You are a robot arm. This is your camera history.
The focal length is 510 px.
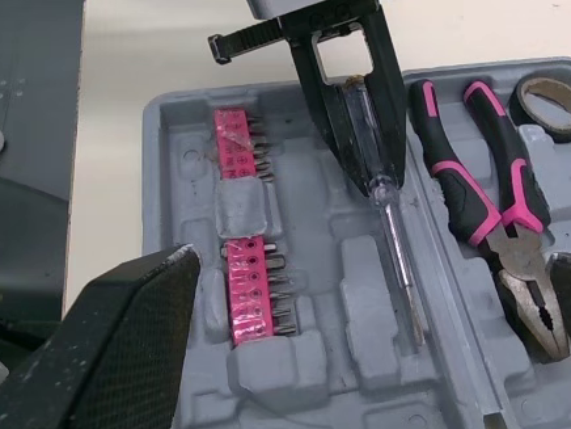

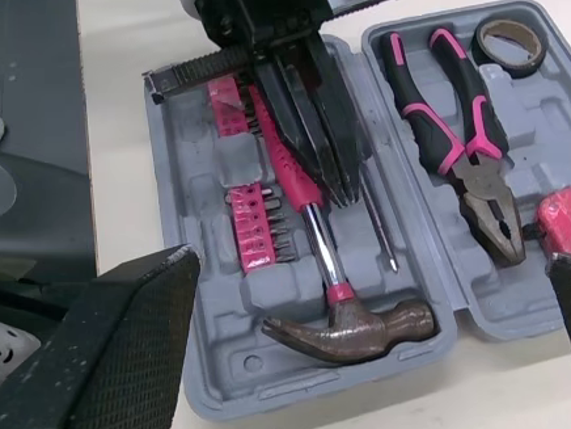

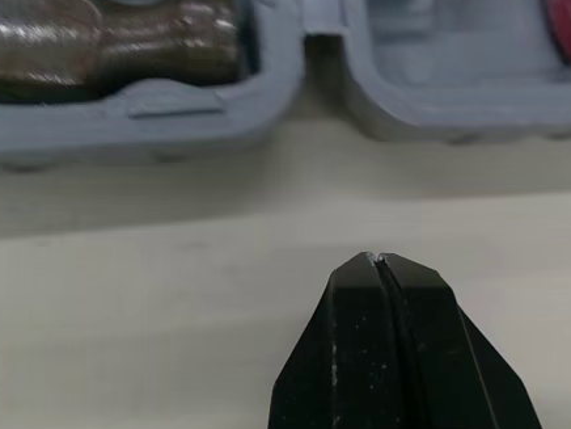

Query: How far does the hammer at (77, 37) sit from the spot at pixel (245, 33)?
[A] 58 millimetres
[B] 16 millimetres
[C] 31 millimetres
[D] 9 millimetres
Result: [C] 31 millimetres
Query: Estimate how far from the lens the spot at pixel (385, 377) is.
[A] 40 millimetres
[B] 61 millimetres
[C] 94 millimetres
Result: [B] 61 millimetres
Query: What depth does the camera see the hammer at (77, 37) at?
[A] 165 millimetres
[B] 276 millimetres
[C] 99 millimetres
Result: [C] 99 millimetres
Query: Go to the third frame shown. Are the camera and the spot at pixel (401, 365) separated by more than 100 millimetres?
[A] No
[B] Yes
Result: [A] No
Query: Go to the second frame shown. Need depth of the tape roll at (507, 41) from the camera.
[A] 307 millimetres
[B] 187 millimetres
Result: [A] 307 millimetres
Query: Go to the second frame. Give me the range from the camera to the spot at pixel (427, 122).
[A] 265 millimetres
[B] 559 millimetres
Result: [A] 265 millimetres
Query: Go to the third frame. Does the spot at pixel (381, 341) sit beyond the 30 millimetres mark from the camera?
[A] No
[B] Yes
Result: [B] Yes
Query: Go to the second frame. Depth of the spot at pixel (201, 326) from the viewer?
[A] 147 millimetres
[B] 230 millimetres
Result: [B] 230 millimetres
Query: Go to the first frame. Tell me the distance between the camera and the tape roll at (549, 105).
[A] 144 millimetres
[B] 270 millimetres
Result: [B] 270 millimetres
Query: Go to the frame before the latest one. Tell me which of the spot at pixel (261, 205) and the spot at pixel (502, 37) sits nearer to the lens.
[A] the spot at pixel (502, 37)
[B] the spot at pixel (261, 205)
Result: [B] the spot at pixel (261, 205)
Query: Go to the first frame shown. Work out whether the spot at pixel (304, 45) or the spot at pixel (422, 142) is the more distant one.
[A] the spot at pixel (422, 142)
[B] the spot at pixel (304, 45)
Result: [A] the spot at pixel (422, 142)
